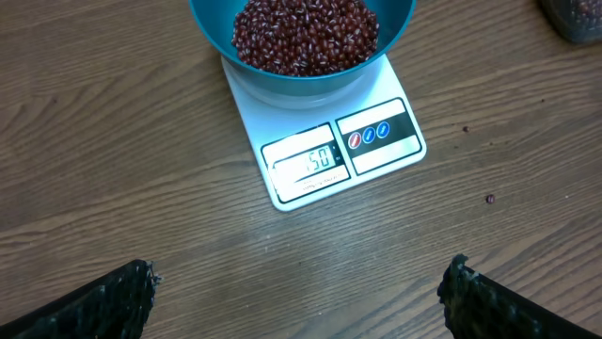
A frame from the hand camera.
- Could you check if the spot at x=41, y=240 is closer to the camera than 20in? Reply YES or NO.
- YES.
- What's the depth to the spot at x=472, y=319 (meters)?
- Around 0.083m.
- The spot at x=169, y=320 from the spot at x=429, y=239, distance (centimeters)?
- Around 24.1cm.
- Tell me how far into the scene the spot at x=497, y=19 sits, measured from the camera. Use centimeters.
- Around 33.5cm.
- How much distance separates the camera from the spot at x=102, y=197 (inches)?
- Around 11.2in.
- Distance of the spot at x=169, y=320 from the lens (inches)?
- Around 10.3in.
